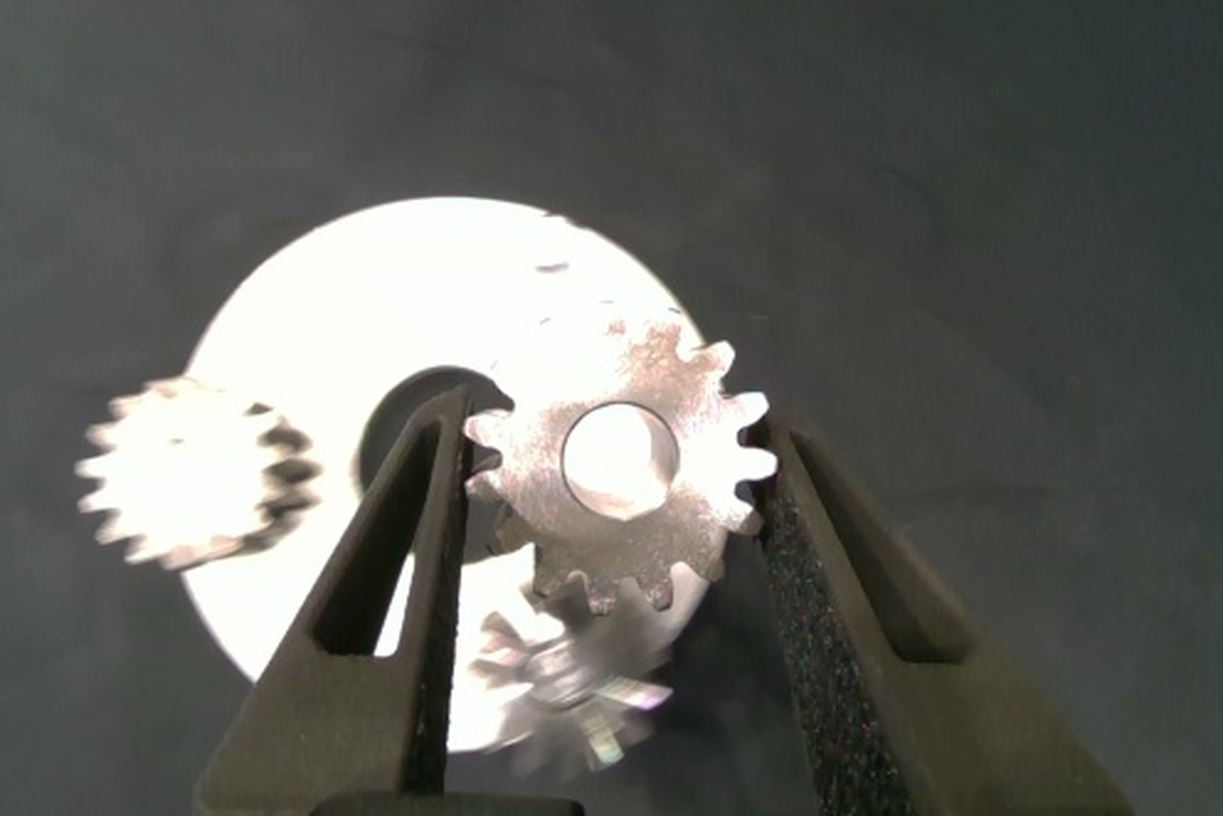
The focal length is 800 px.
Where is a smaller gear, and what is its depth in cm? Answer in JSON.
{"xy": [615, 474], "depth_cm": 10.6}
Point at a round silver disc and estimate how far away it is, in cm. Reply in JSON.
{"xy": [346, 294], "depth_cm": 21.4}
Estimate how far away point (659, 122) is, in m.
0.220
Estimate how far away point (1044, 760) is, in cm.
6.9
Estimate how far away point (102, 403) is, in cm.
21.6
